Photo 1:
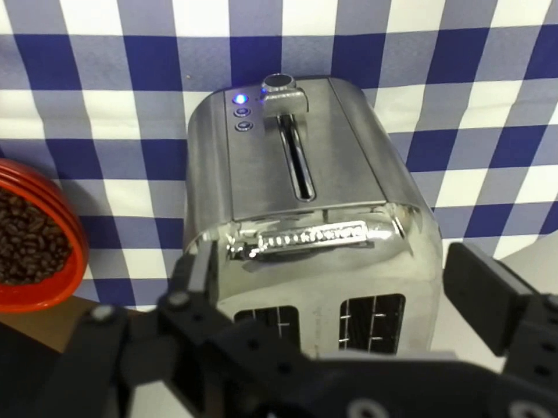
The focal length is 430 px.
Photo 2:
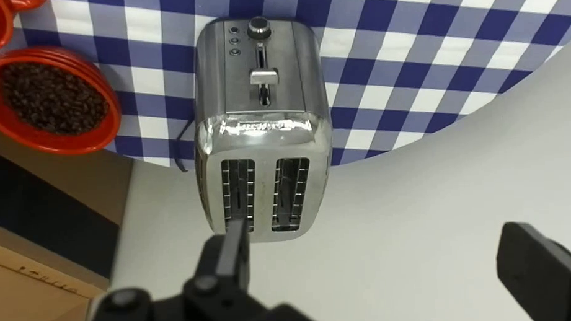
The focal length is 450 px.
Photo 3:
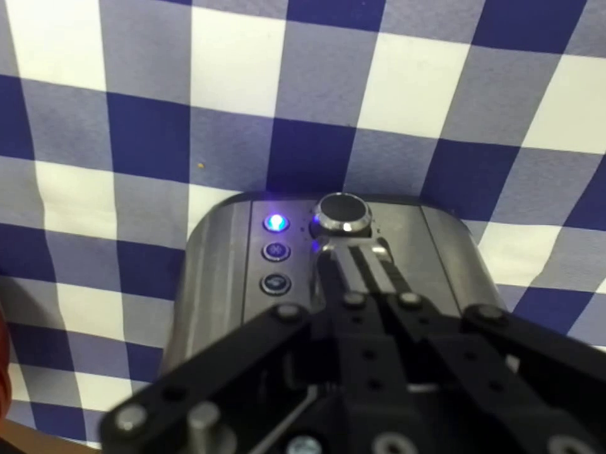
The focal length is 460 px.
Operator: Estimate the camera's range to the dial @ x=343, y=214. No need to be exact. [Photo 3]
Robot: 19 cm
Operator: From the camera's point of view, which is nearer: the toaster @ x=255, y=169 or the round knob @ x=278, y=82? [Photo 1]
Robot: the toaster
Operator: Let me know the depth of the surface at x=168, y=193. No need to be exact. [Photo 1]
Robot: 40 cm
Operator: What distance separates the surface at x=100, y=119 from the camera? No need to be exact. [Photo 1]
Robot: 35 cm
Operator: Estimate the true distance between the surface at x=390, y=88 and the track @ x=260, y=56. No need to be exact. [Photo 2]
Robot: 23 cm
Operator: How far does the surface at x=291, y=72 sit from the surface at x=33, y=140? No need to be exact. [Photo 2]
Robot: 36 cm
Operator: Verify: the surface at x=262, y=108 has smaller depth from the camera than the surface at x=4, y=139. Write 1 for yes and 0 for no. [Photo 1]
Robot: 1
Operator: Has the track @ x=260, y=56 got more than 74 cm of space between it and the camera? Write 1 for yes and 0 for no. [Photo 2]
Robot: 0
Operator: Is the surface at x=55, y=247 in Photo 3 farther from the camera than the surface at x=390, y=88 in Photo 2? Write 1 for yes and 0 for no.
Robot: 0
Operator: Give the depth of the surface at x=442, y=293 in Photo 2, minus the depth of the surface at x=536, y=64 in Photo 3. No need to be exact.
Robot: 49 cm
